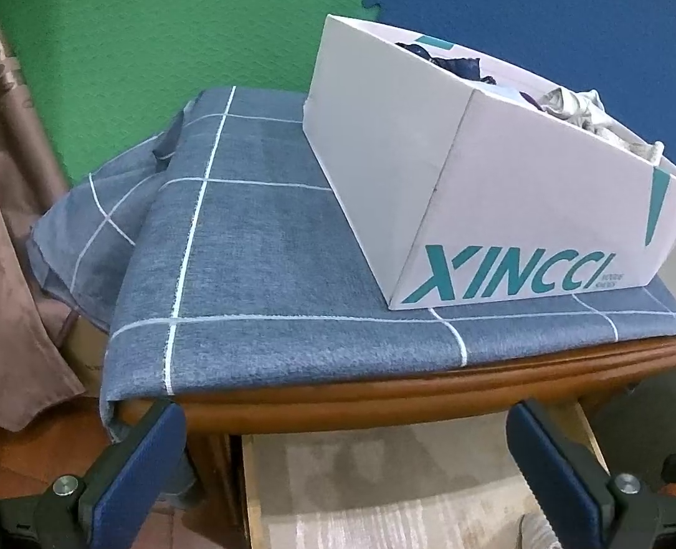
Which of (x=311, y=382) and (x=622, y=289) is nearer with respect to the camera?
(x=311, y=382)

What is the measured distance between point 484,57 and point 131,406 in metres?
0.405

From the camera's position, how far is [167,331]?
15.2 centimetres

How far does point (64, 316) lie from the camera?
1.388 ft

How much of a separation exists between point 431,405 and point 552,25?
56.9cm

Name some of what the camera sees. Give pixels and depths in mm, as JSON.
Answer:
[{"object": "white XINCCI shoe box", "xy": [475, 193], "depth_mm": 152}, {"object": "rolled pale grey underwear", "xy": [546, 545], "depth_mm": 283}, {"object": "blue checked cloth", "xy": [250, 268], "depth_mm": 195}]

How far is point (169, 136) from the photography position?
16.41 inches

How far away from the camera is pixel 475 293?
203mm

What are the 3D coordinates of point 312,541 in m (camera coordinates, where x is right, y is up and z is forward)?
(-0.024, -0.236, 0.282)

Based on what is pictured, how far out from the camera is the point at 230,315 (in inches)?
6.48

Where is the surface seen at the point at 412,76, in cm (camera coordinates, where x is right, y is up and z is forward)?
(3.3, 9.0, 15.5)

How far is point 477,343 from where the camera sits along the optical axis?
0.565ft

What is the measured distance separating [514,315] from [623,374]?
11.5 cm

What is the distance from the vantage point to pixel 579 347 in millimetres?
193

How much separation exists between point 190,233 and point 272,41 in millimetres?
374

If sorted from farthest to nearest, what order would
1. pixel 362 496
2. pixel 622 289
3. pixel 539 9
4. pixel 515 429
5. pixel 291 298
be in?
pixel 539 9
pixel 362 496
pixel 622 289
pixel 291 298
pixel 515 429

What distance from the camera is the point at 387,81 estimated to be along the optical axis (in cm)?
17.8

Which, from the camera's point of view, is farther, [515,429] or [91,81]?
[91,81]
